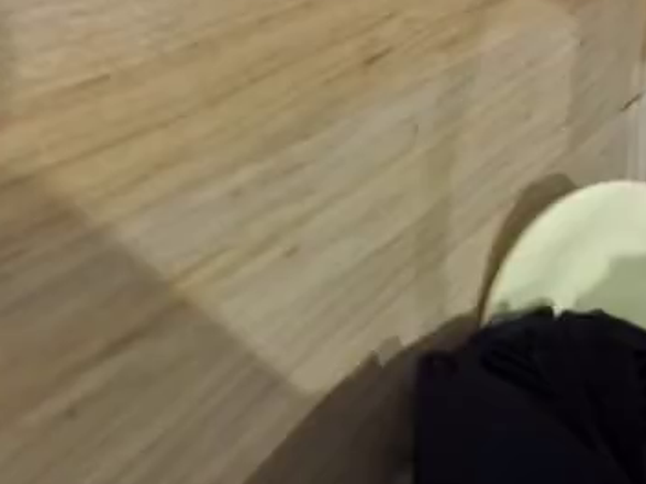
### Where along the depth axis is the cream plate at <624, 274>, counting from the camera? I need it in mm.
The depth is 200 mm.

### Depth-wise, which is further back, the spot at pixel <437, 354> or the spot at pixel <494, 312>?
That would be the spot at pixel <494, 312>.

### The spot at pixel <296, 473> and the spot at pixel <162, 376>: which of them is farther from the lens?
It would be the spot at pixel <296, 473>.

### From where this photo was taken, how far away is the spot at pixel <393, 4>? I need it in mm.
About 156 mm from the camera.

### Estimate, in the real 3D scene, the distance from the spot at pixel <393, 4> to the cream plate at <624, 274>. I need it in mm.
It's about 110 mm.

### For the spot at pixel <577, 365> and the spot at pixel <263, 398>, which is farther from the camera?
The spot at pixel <577, 365> is further away.

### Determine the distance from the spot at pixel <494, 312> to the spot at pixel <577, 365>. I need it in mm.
About 39 mm.

